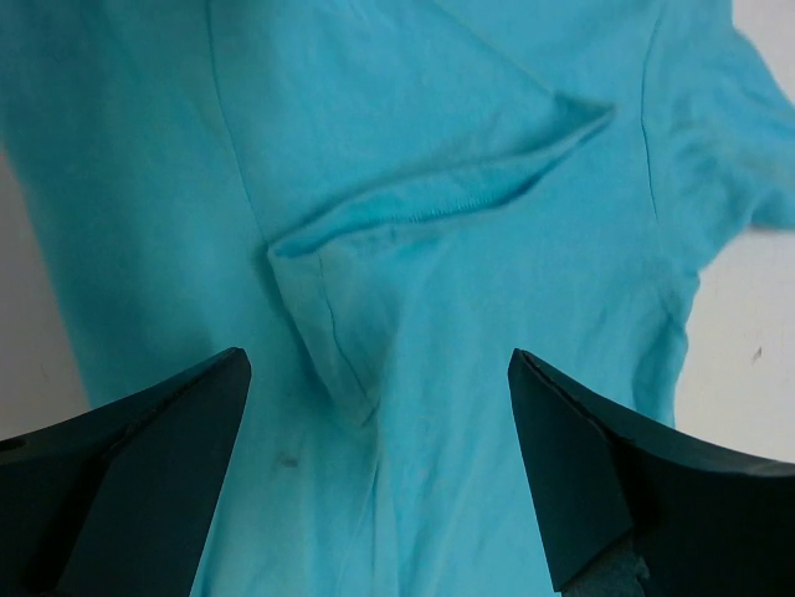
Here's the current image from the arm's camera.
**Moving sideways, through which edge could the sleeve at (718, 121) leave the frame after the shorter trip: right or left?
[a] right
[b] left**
a

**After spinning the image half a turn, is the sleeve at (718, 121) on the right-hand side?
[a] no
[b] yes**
a

